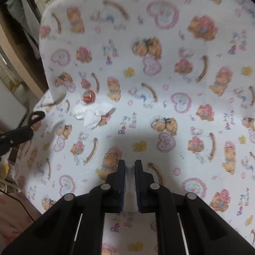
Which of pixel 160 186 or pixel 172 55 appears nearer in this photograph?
pixel 160 186

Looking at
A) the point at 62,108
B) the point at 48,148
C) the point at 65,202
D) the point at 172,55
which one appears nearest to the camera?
the point at 65,202

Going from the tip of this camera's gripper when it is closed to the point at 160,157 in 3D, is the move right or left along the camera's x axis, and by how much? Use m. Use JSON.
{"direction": "right", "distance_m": 0.037}

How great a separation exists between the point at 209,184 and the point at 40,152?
0.898ft

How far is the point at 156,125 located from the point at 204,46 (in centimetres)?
12.3

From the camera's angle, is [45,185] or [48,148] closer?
[45,185]

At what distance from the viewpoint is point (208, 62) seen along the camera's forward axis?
10.3cm

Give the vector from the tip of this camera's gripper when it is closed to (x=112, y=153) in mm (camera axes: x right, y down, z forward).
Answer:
(-23, -8, 27)

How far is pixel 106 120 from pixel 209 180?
0.551 ft

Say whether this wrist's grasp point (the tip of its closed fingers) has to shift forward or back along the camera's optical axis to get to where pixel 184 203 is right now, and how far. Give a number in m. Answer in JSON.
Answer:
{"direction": "back", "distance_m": 0.068}

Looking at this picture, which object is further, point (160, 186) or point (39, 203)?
point (39, 203)

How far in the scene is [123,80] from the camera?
174 millimetres

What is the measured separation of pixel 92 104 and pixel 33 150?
153mm

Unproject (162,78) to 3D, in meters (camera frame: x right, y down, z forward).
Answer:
(0.048, -0.068, 0.150)

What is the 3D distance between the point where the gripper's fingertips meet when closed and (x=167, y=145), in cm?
5.5

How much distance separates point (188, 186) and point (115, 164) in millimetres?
95

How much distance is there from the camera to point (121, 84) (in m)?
0.182

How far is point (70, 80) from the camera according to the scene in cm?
20.2

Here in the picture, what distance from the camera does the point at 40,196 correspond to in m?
0.134

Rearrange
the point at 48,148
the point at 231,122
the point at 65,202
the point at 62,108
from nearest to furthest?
the point at 65,202 → the point at 231,122 → the point at 48,148 → the point at 62,108

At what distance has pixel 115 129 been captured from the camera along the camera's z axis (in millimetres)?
174

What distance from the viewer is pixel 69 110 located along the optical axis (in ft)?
0.710

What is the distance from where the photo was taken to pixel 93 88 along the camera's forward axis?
205 millimetres

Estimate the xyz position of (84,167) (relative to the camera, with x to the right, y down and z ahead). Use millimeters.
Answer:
(-59, 54, 151)

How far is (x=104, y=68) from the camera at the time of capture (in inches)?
6.54

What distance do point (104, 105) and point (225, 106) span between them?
0.639ft

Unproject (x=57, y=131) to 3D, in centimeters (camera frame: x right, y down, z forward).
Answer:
(-12.9, 0.6, 19.5)
